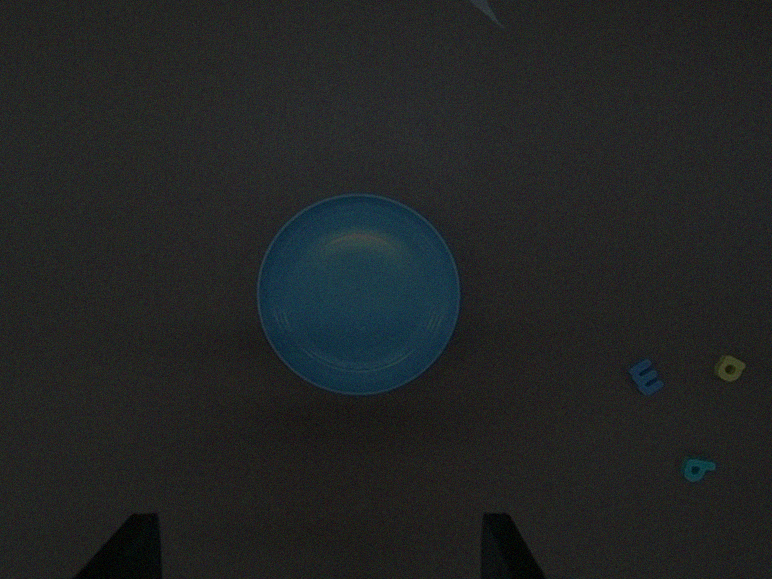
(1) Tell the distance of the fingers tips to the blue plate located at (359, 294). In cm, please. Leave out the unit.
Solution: 39.4
